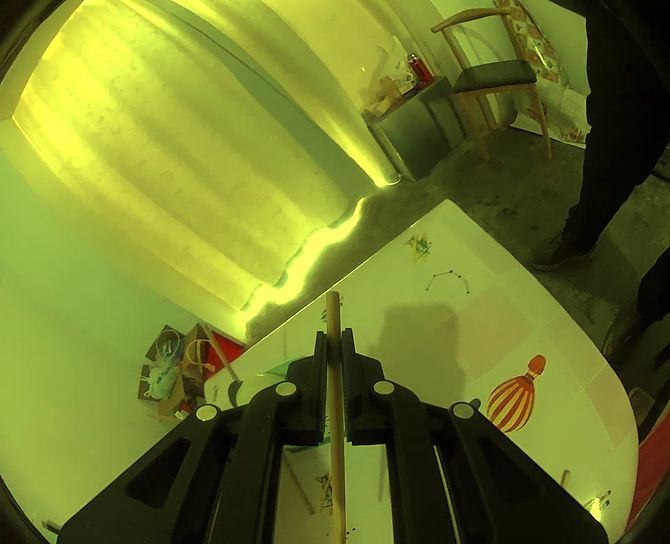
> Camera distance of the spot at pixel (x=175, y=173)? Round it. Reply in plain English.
From the viewpoint of this photo, the spot at pixel (x=175, y=173) is 103 centimeters away.
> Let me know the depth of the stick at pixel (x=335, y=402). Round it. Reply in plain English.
The depth of the stick at pixel (x=335, y=402) is 10 centimeters.
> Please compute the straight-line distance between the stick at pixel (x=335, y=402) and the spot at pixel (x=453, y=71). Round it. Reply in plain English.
The stick at pixel (x=335, y=402) and the spot at pixel (x=453, y=71) are 156 centimeters apart.
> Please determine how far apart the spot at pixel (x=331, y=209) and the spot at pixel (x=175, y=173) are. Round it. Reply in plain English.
The actual distance between the spot at pixel (x=331, y=209) and the spot at pixel (x=175, y=173) is close to 88 centimeters.
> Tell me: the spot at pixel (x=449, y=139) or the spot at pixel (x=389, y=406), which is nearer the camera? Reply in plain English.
Measured from the camera, the closer of the spot at pixel (x=449, y=139) and the spot at pixel (x=389, y=406) is the spot at pixel (x=389, y=406).
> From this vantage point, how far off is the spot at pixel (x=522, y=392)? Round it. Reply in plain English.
The depth at the spot at pixel (x=522, y=392) is 19 centimeters.
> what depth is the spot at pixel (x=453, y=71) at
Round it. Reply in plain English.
The distance from the camera to the spot at pixel (x=453, y=71) is 94 centimeters.
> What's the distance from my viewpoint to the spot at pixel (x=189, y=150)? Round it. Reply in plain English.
The depth of the spot at pixel (x=189, y=150) is 99 centimeters.
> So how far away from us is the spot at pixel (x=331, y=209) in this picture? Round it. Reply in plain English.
Seen from the camera, the spot at pixel (x=331, y=209) lies at a depth of 144 centimeters.
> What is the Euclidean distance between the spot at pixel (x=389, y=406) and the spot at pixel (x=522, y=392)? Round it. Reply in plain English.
As the crow flies, the spot at pixel (x=389, y=406) to the spot at pixel (x=522, y=392) is 23 centimeters.
